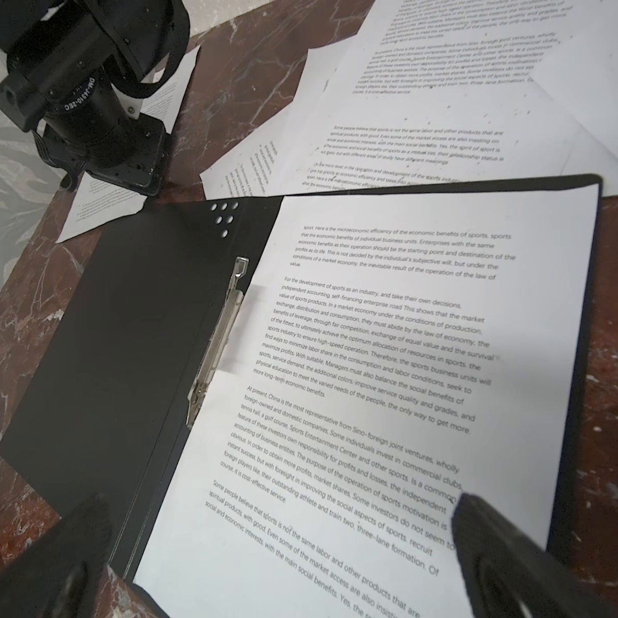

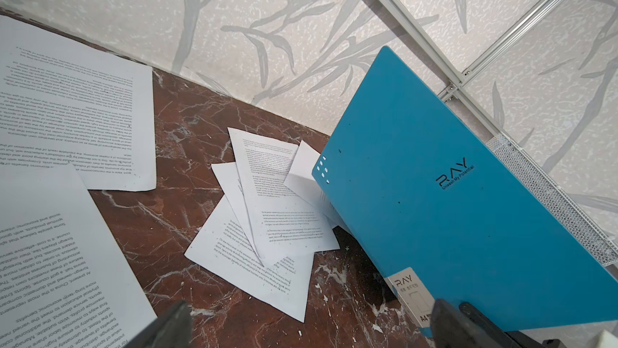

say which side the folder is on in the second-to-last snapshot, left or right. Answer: Left.
